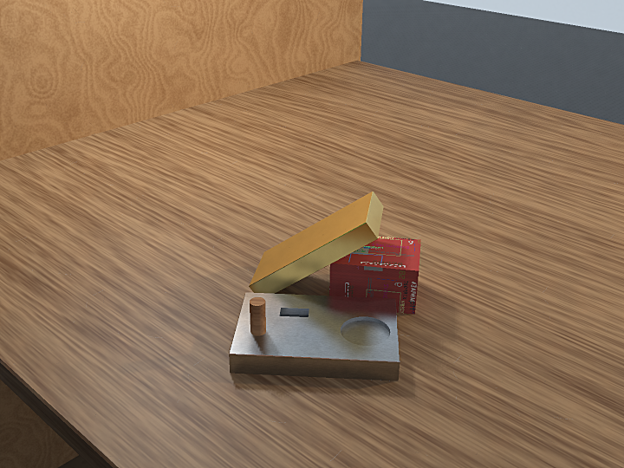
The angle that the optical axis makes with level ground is 28°.
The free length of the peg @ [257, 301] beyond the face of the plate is 0.034 metres.
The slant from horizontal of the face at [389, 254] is 0°.
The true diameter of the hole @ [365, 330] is 0.048 metres.
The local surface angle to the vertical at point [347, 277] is 0°.
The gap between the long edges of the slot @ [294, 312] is 0.015 metres.
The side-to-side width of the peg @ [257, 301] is 0.015 metres.
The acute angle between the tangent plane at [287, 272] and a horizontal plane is 90°.
